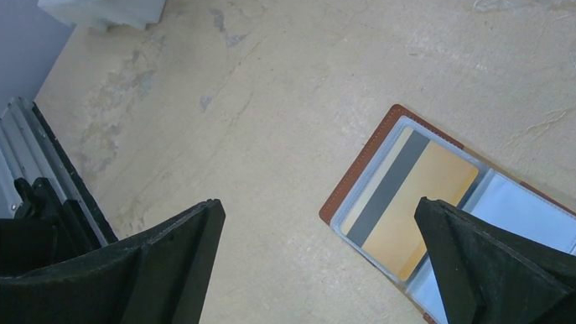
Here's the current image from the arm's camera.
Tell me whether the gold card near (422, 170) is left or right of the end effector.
right
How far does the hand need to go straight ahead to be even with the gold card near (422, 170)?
2.3 in
